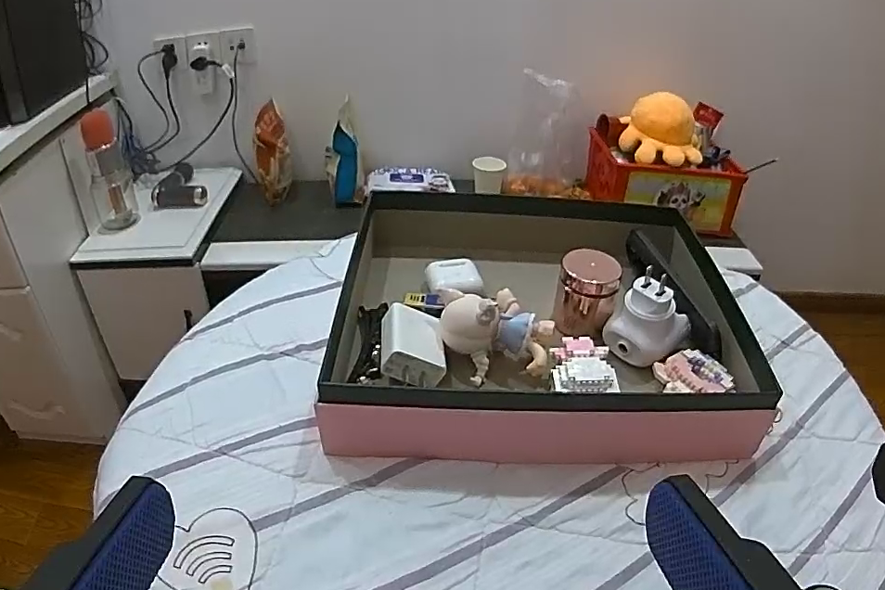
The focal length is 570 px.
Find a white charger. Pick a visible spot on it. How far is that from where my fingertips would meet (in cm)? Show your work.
Where the fingertips would meet: pixel (403, 465), depth ≈ 13.1 cm
White charger: pixel (410, 346), depth ≈ 37.0 cm
Ahead = object depth − fingertip depth = 37.0 − 13.1 = 23.9 cm
Right of the fingertips ≈ 0.4 cm
Down from the fingertips ≈ -1.5 cm
Distance = √(ahead² + right² + down²) = √(23.9² + 0.4² + (-1.5)²) = 24.0 cm
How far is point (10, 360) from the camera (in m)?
1.04
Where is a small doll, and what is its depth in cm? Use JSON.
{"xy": [489, 332], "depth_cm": 37.6}
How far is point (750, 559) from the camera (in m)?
0.07
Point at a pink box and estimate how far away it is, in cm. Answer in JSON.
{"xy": [545, 431], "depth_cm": 31.9}
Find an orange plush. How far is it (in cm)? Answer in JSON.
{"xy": [665, 128], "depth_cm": 107.1}
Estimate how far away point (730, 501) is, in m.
0.30
